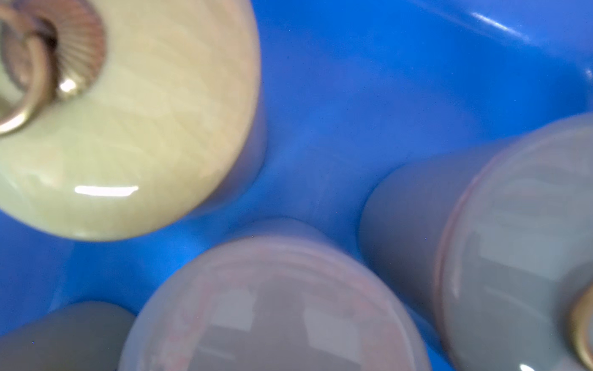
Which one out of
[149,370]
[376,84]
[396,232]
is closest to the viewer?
[149,370]

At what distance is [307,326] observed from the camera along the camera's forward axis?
0.205 feet

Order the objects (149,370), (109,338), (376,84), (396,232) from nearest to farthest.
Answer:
(149,370) < (396,232) < (109,338) < (376,84)

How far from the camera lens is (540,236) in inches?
2.60

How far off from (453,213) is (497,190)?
0.033 feet

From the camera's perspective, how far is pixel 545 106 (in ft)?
0.543

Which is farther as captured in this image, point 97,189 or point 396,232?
point 396,232

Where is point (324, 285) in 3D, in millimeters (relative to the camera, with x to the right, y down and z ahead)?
(6, 22, 66)

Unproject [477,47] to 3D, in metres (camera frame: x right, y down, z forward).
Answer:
(0.096, -0.068, 0.165)

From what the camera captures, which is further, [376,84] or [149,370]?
[376,84]

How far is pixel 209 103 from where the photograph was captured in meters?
0.068

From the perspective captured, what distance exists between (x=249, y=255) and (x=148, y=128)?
3.6 centimetres

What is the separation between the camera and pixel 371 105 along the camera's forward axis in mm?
161

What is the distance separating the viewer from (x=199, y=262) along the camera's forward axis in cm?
6.7

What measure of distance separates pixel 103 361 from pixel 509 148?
0.164 m

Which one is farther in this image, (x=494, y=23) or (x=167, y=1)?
(x=494, y=23)

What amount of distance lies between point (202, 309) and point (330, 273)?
31 mm

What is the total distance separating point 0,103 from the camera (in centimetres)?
6.0

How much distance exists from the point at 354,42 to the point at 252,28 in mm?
103

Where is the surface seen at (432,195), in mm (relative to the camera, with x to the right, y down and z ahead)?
(40, 3, 88)

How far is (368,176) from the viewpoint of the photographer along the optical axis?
0.159 m

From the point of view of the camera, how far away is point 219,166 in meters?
0.069

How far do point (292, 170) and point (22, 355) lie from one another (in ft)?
0.441
